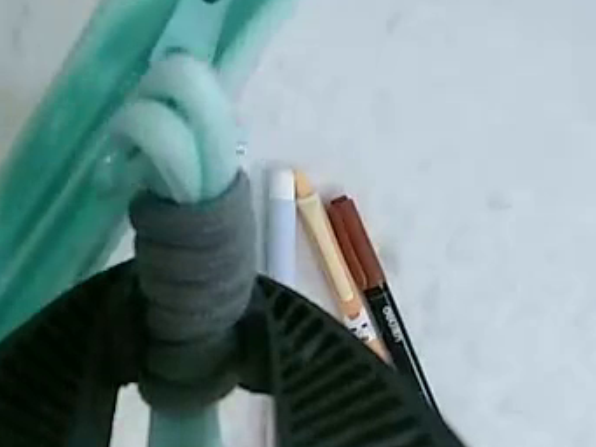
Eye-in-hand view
Depth to the spot at pixel 415,245, please. -> 379 mm
How much distance lies between the spot at pixel 329,166 and the spot at pixel 203,227, point to point? -> 261 mm
Depth order question: does the spot at pixel 558,89 come after the spot at pixel 203,227 going away from the camera? (yes/no) -> yes
In terms of distance from the camera, does the spot at pixel 425,308 exceed the spot at pixel 121,320? (yes/no) -> yes
